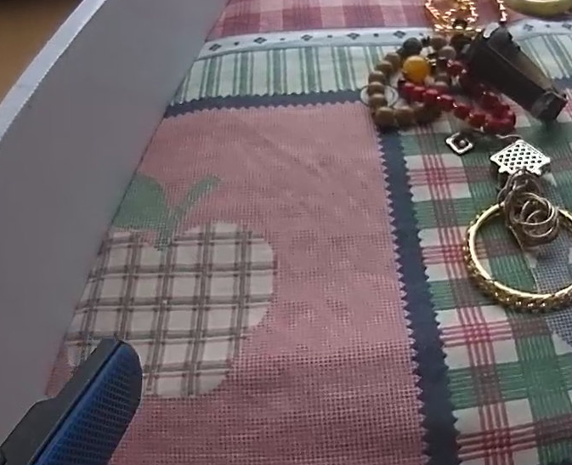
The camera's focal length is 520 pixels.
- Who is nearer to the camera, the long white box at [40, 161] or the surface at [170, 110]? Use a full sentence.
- Out of the long white box at [40, 161] and the surface at [170, 110], closest to the camera is the long white box at [40, 161].
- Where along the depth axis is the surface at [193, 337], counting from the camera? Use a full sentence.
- The surface at [193, 337] appears at a camera distance of 23.5 centimetres.
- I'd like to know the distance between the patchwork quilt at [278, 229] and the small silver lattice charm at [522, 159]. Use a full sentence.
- Measured in 3D, the distance from the patchwork quilt at [278, 229] to the small silver lattice charm at [522, 159] is 13.6 centimetres.
